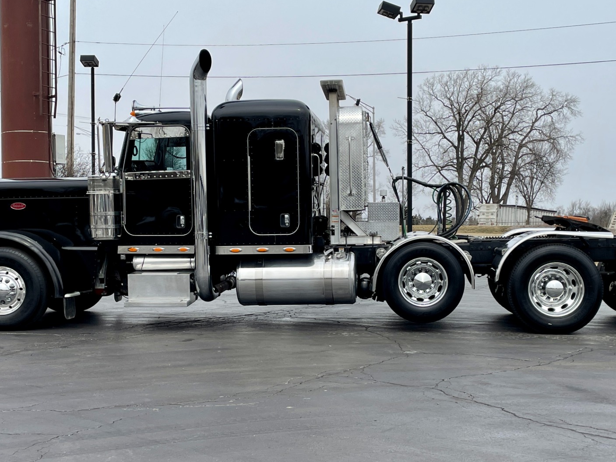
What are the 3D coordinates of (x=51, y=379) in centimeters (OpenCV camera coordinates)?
(-242, 140, 699)

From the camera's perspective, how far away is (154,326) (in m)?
10.6

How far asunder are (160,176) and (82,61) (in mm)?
21616

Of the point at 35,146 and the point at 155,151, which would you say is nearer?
the point at 155,151

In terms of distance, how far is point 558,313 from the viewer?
9233 mm

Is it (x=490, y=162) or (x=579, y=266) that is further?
(x=490, y=162)

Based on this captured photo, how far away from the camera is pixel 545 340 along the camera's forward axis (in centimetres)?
887

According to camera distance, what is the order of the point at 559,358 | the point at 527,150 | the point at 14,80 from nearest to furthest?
the point at 559,358, the point at 14,80, the point at 527,150

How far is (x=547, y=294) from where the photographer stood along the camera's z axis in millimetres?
9263

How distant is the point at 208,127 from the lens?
998cm

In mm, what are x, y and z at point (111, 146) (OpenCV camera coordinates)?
(-2654, -1137, 10093)

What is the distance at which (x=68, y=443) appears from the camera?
4945mm

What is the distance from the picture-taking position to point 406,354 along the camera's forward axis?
8.00m

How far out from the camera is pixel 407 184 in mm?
11543

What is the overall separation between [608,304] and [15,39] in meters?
23.3

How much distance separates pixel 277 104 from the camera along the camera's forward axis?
9907 mm

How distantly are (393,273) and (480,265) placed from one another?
3.96 feet

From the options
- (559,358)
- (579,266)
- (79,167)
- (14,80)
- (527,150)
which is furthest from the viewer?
(527,150)

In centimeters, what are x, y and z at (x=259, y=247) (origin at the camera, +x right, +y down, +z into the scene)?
(-66, 22, 996)

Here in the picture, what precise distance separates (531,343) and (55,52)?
79.3 ft

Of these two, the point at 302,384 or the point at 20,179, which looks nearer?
the point at 302,384

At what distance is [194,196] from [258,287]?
148 centimetres

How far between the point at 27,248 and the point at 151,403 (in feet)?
16.0
